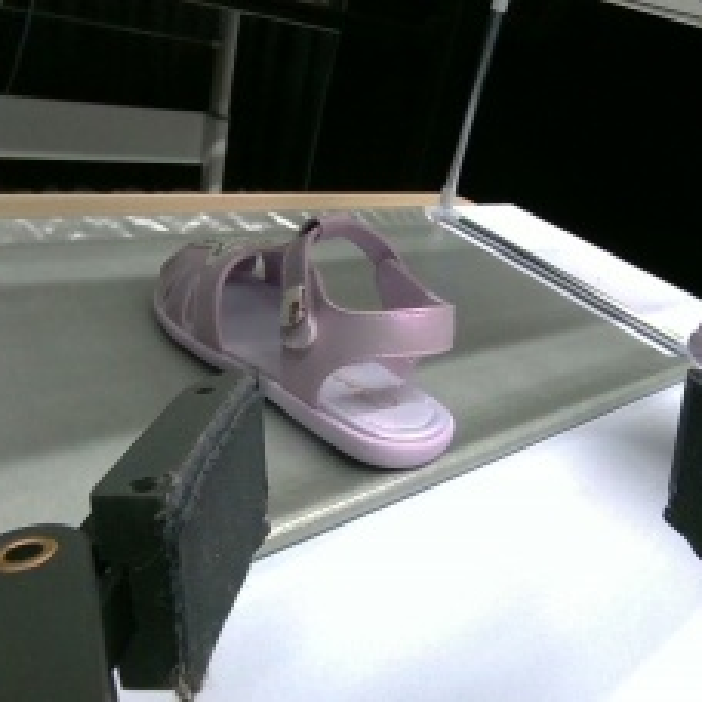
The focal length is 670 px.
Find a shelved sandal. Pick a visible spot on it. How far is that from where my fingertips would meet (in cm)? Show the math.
Where the fingertips would meet: pixel (469, 414), depth ≈ 11.4 cm
Shelved sandal: pixel (247, 309), depth ≈ 34.2 cm
Forward = object depth - fingertip depth = 34.2 - 11.4 = 22.8 cm
Right of the fingertips ≈ -9.4 cm
Down from the fingertips ≈ -3.8 cm
Straight-line distance = sqrt(forward^2 + right^2 + down^2) = sqrt(22.8^2 + (-9.4)^2 + (-3.8)^2) = 25.0 cm
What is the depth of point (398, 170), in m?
1.78
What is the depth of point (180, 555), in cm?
7.1
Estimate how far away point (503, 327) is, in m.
0.41
